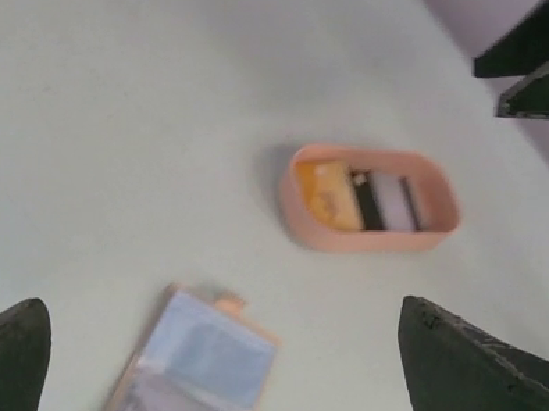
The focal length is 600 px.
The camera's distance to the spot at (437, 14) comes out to 38.0 inches.
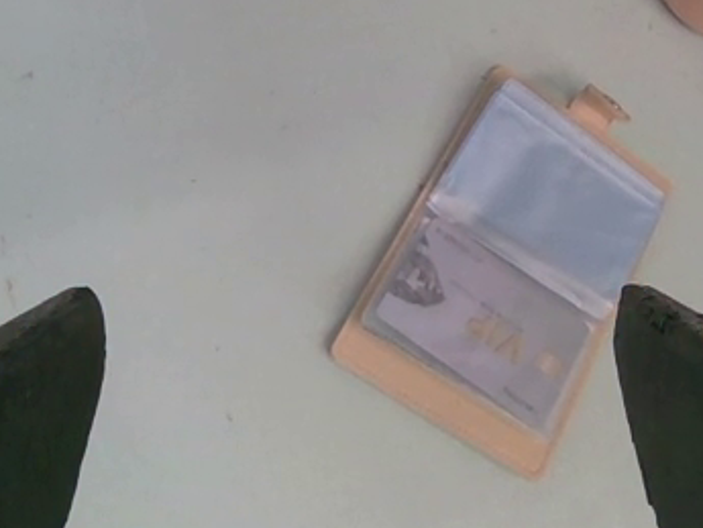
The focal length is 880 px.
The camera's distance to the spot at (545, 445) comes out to 14.7 inches.
